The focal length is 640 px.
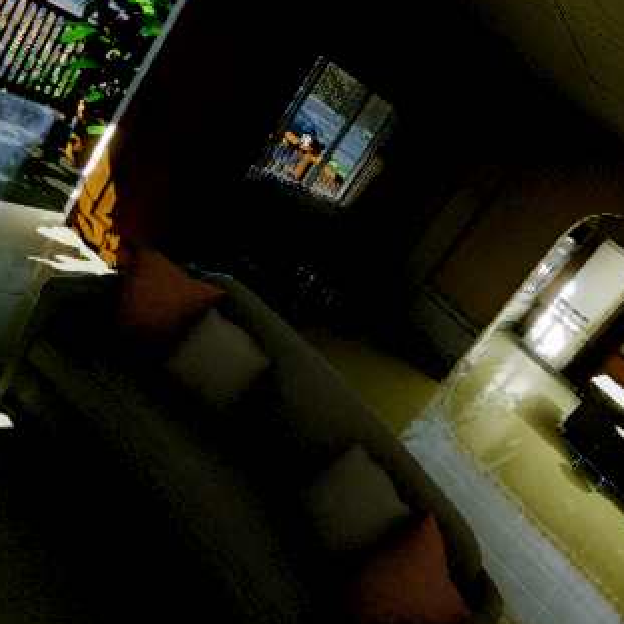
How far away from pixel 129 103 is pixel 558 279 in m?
8.30

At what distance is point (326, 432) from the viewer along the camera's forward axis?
262 centimetres

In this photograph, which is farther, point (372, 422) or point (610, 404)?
point (610, 404)

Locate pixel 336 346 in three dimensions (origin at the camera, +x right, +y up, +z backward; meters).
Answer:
(0.25, -0.30, -5.63)

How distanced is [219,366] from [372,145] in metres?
4.28

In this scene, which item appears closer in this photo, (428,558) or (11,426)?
(428,558)

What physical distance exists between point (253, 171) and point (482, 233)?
7.67 ft

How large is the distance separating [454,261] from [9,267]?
4.08 meters

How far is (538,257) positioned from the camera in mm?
5931

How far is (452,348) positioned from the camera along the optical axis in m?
6.38

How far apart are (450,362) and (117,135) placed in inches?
146

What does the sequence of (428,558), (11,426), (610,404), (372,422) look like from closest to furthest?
1. (428,558)
2. (372,422)
3. (11,426)
4. (610,404)

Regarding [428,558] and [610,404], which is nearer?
[428,558]

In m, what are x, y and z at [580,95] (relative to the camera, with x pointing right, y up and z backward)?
(2.07, 1.65, -4.70)

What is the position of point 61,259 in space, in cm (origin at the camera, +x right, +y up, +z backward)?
(-150, 32, -421)

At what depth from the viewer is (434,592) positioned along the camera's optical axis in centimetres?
206

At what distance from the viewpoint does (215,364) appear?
272 cm

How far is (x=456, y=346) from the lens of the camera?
635cm

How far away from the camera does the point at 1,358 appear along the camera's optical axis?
315cm

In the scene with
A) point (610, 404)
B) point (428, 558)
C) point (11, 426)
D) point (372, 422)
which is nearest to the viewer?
point (428, 558)

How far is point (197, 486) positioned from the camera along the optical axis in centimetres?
237

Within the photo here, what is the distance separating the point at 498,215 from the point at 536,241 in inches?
18.7

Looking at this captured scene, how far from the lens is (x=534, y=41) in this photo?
419cm
